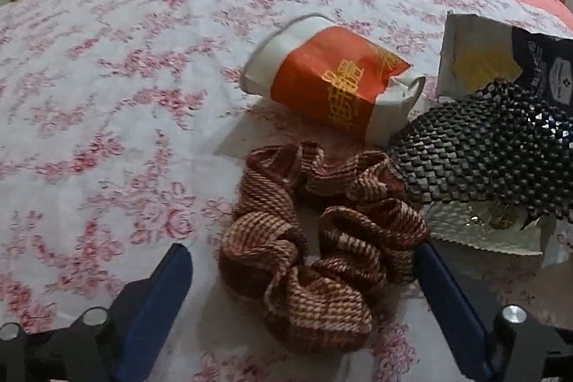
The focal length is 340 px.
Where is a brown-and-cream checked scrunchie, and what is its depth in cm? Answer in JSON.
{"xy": [318, 306], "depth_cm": 9.5}
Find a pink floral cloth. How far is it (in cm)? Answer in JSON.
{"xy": [78, 133], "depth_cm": 18.0}
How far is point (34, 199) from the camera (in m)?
0.145
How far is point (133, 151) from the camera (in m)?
0.173
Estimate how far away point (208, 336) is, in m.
0.114
